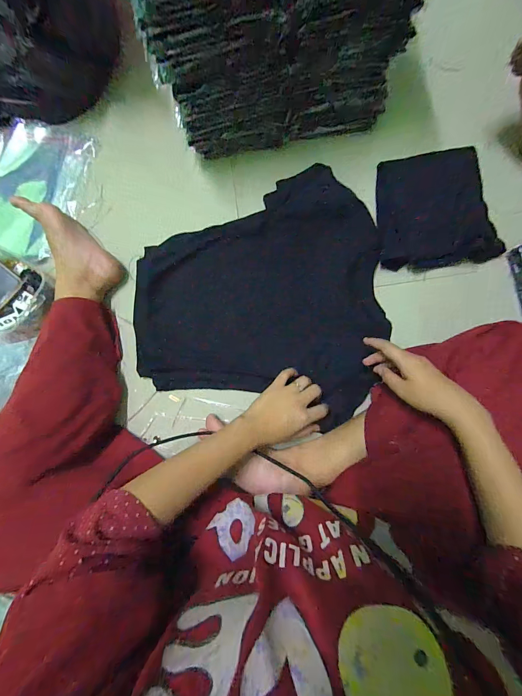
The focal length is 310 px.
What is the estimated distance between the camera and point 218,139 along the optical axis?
1.723ft

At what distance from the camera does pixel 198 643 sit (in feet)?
0.682

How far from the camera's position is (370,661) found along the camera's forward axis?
0.190m

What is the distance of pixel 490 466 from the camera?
11.84 inches

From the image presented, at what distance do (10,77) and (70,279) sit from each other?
376 mm

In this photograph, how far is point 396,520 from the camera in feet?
1.225

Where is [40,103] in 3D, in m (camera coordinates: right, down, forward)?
(-0.406, -0.451, 0.562)

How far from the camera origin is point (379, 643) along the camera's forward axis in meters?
0.197

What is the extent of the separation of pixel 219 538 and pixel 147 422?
0.835 feet

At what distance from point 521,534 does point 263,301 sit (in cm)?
45.2

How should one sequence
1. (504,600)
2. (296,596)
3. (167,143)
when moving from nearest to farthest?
(296,596) → (504,600) → (167,143)

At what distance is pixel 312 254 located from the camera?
1.782ft

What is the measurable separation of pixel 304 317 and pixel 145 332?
284 millimetres

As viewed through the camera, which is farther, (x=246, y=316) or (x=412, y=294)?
(x=412, y=294)

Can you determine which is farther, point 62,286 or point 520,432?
point 62,286

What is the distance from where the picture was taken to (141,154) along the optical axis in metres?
0.628

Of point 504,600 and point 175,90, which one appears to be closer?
point 504,600

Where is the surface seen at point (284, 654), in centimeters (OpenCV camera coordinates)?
(1.5, 19.9, 19.8)

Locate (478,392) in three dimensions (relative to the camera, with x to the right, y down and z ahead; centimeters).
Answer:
(26.0, 5.3, 36.5)

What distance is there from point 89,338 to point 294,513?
1.299ft

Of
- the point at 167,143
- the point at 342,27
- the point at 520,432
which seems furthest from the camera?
the point at 167,143

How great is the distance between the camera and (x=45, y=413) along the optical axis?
16.56 inches

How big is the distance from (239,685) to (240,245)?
54.5cm
